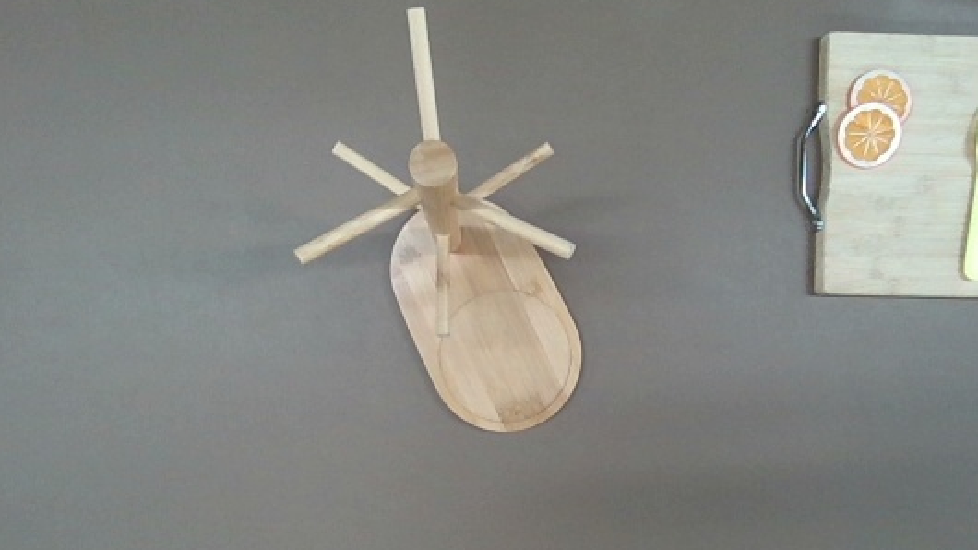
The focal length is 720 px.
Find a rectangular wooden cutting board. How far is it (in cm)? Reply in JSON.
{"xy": [894, 235], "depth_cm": 65.5}
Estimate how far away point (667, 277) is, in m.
0.662
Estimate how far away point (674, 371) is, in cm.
66.5
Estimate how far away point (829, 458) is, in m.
0.677
